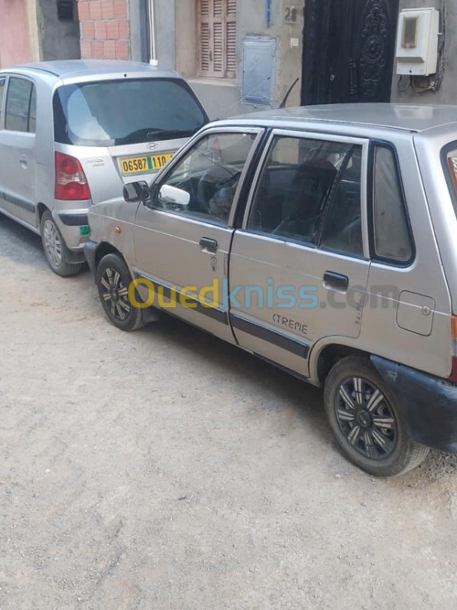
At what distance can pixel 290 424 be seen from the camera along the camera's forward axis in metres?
3.71

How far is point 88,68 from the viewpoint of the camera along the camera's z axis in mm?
6055

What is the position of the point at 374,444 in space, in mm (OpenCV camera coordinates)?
(684, 650, 3155)

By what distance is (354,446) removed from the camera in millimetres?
3268

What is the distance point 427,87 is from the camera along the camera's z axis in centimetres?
576

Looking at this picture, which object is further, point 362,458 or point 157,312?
point 157,312

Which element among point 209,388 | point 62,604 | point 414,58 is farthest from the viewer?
point 414,58

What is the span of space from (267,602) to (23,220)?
5.06m

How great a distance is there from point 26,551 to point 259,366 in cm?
198

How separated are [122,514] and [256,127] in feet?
6.78

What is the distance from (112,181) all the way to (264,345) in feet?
8.37

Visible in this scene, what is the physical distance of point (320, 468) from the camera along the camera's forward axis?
3298 mm

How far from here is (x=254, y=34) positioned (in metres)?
7.38

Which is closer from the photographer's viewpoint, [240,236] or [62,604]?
[62,604]

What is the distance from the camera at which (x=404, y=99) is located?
5.99 meters

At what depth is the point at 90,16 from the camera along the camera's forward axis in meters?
10.3

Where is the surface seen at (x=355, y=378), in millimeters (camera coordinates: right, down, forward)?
(595, 343, 3161)

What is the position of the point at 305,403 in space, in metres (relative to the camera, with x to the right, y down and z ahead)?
(0.45, 0.57, 3.93)

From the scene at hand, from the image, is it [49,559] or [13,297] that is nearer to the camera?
[49,559]

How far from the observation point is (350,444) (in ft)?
10.8

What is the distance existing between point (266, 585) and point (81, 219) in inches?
149

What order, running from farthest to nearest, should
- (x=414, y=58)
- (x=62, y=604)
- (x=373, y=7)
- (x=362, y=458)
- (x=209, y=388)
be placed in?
1. (x=373, y=7)
2. (x=414, y=58)
3. (x=209, y=388)
4. (x=362, y=458)
5. (x=62, y=604)

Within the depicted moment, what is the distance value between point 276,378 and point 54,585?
197 centimetres
